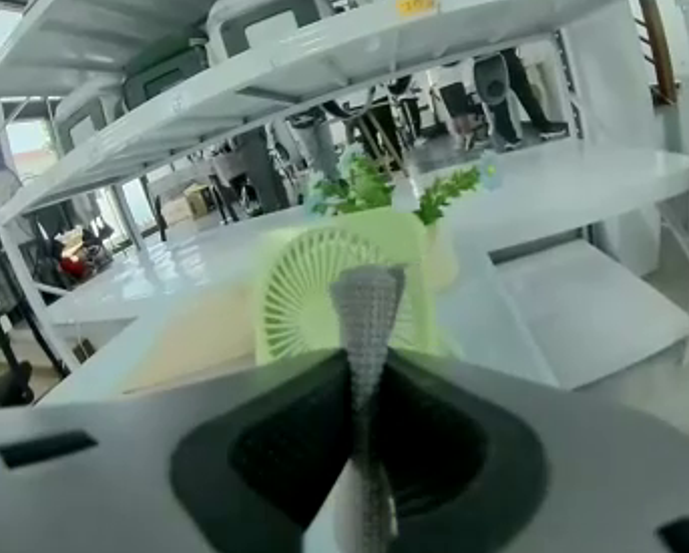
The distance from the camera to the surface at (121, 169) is 97 centimetres.
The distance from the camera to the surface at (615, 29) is 54 centimetres.
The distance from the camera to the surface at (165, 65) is 60 centimetres.
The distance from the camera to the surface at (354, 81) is 88 centimetres.
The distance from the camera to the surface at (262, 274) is 22 centimetres.
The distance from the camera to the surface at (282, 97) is 78 centimetres.
